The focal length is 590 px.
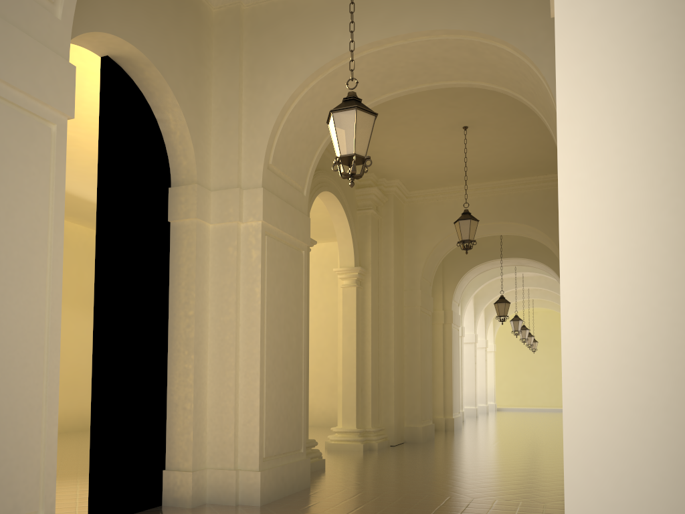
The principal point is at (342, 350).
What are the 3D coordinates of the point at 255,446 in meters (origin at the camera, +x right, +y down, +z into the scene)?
(-1.09, 1.19, 7.32)

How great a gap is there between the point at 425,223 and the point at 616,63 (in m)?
13.9

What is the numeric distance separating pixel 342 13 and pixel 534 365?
3533 centimetres

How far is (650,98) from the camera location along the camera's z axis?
1813mm

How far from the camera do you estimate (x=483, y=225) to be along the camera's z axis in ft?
49.6

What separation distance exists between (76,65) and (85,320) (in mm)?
11182

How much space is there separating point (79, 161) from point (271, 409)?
31.3ft

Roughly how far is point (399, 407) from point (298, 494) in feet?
23.9

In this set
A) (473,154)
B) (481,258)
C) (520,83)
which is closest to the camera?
(520,83)

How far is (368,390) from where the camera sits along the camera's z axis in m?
13.9

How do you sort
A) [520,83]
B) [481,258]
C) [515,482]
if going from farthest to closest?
[481,258]
[515,482]
[520,83]

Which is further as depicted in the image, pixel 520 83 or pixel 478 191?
pixel 478 191

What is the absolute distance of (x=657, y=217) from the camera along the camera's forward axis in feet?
5.87

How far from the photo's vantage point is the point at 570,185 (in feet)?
6.18

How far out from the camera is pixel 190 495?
23.3 ft

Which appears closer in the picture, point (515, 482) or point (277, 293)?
point (277, 293)

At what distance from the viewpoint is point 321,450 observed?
43.9ft

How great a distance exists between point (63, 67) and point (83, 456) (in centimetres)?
938

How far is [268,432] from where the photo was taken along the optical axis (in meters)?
7.54

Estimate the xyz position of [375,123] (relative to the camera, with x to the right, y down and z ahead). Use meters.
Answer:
(0.65, -4.43, 11.44)

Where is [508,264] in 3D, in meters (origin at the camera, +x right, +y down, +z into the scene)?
(5.69, -2.94, 20.05)

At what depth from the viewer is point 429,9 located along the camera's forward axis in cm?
682

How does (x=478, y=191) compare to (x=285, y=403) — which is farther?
(x=478, y=191)
